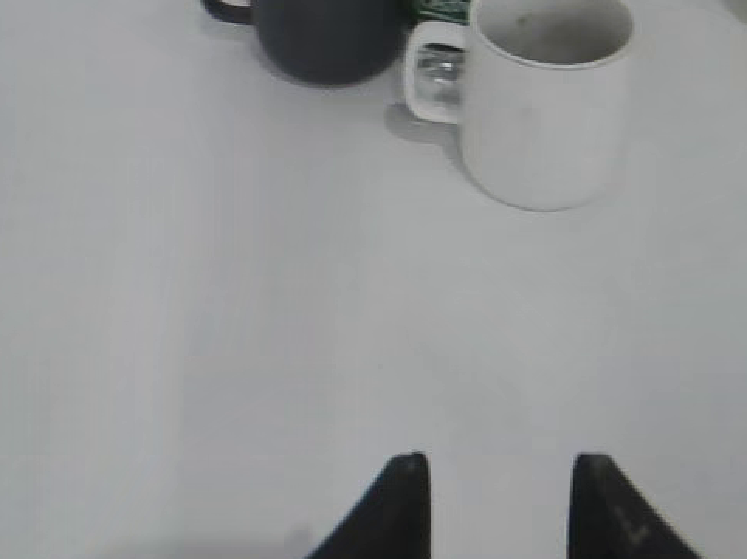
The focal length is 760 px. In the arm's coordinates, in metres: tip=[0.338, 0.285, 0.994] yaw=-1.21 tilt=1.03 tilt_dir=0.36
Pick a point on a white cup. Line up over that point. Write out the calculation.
White cup: at (546, 41)
Spot straight below the gripper: below the image
Error right in the image ≈ 0.030 m
Error up in the image ≈ 0.316 m
Image right, in the arm's axes = (cos(yaw), sin(yaw)) = (cos(-1.21), sin(-1.21)) = (0.353, -0.936)
Image up, in the arm's axes = (-sin(yaw), cos(yaw)) = (0.936, 0.353)
Move = error right · image right + error up · image up = 0.030 · (0.353, -0.936) + 0.316 · (0.936, 0.353) = (0.306, 0.083) m
Target = tip + move = (0.338, 0.285) + (0.306, 0.083) = (0.644, 0.368) m
Distance to move = √(0.306² + 0.083²) = 0.317 m
Already lined up (within 0.02 m)? 0.317 ≥ 0.02, so no
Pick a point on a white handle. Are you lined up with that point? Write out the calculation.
White handle: at (431, 33)
Spot straight below the gripper: below the image
Error right in the image ≈ -0.028 m
Error up in the image ≈ 0.285 m
Image right, in the arm's axes = (cos(yaw), sin(yaw)) = (cos(-1.21), sin(-1.21)) = (0.353, -0.936)
Image up, in the arm's axes = (-sin(yaw), cos(yaw)) = (0.936, 0.353)
Move = error right · image right + error up · image up = -0.028 · (0.353, -0.936) + 0.285 · (0.936, 0.353) = (0.257, 0.127) m
Target = tip + move = (0.338, 0.285) + (0.257, 0.127) = (0.595, 0.412) m
Distance to move = √(0.257² + 0.127²) = 0.287 m
Lined up (within 0.02 m)? 0.287 ≥ 0.02, so no
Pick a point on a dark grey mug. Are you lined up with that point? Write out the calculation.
Dark grey mug: at (324, 17)
Spot straight below the gripper: below the image
Error right in the image ≈ -0.091 m
Error up in the image ≈ 0.332 m
Image right, in the arm's axes = (cos(yaw), sin(yaw)) = (cos(-1.21), sin(-1.21)) = (0.353, -0.936)
Image up, in the arm's axes = (-sin(yaw), cos(yaw)) = (0.936, 0.353)
Move = error right · image right + error up · image up = -0.091 · (0.353, -0.936) + 0.332 · (0.936, 0.353) = (0.279, 0.202) m
Target = tip + move = (0.338, 0.285) + (0.279, 0.202) = (0.617, 0.487) m
Distance to move = √(0.279² + 0.202²) = 0.344 m
Lined up (within 0.02 m)? 0.344 ≥ 0.02, so no
